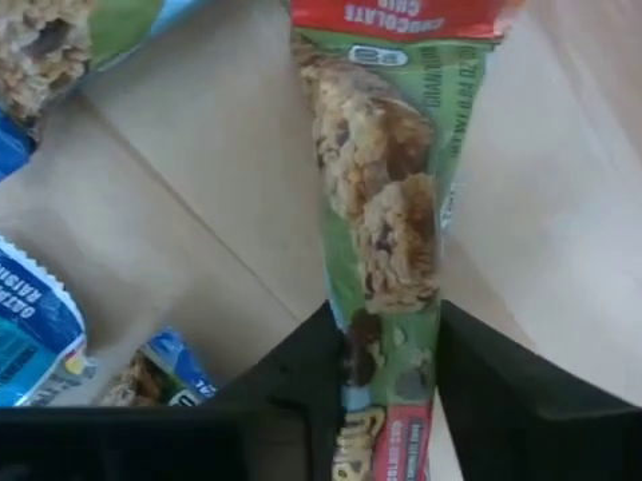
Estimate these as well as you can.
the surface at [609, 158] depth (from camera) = 10 centimetres.
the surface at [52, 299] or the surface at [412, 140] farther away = The surface at [52, 299].
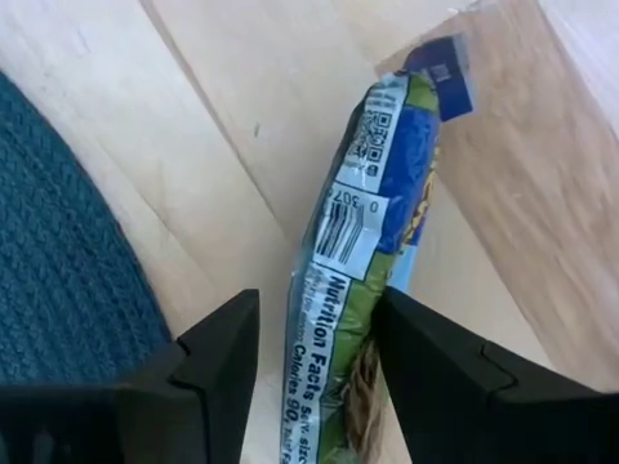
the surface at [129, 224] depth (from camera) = 11 centimetres.
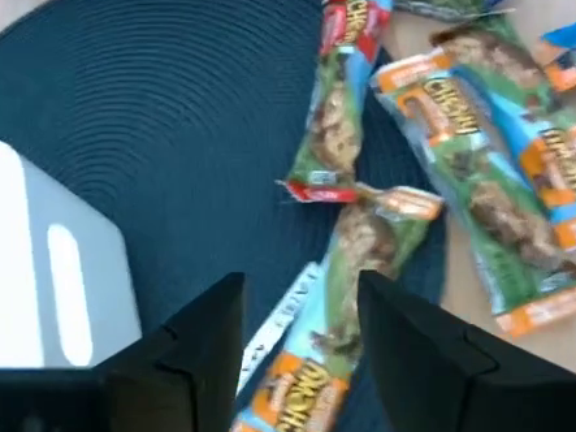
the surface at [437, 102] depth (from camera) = 20 centimetres.
